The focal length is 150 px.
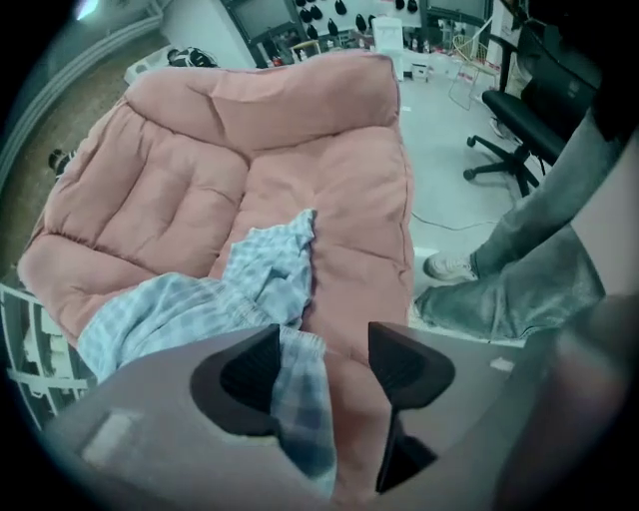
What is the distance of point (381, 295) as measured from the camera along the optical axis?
7.07 inches

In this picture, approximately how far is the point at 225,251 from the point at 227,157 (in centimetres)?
24.9

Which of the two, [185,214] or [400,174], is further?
[185,214]

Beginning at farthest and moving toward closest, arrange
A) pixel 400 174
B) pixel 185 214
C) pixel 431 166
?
pixel 431 166, pixel 185 214, pixel 400 174

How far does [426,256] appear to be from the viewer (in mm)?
594

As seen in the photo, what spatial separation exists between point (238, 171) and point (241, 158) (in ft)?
0.130

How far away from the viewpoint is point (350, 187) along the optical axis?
0.246 m

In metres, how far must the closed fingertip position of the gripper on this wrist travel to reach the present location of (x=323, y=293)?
0.080

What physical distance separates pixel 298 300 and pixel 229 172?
0.368 m

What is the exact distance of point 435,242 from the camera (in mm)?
600

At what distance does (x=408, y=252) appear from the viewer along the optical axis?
214 mm

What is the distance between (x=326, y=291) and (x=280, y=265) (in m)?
0.084

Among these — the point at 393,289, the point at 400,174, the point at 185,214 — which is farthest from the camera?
the point at 185,214

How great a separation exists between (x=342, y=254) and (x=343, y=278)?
4.1 centimetres

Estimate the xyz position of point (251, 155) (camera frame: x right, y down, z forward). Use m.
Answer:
(-0.188, -0.249, 0.335)

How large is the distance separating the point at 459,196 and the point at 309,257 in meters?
0.885

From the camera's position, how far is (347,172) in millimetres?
252

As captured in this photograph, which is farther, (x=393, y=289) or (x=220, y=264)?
(x=220, y=264)

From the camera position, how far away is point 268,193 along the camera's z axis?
0.333 m

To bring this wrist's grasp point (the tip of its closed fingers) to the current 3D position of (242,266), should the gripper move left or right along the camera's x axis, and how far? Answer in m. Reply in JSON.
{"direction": "left", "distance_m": 0.153}

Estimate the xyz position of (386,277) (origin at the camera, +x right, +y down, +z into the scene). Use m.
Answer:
(0.086, 0.038, 0.191)

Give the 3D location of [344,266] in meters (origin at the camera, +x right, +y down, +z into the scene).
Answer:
(0.031, 0.024, 0.206)

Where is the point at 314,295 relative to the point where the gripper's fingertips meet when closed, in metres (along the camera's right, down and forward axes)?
(-0.019, 0.007, 0.082)

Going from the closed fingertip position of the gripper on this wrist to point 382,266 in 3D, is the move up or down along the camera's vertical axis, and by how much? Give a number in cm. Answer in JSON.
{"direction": "up", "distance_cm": 3.0}

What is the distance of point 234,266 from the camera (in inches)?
10.02

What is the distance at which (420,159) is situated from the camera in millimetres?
741

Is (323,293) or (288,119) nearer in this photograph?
(323,293)
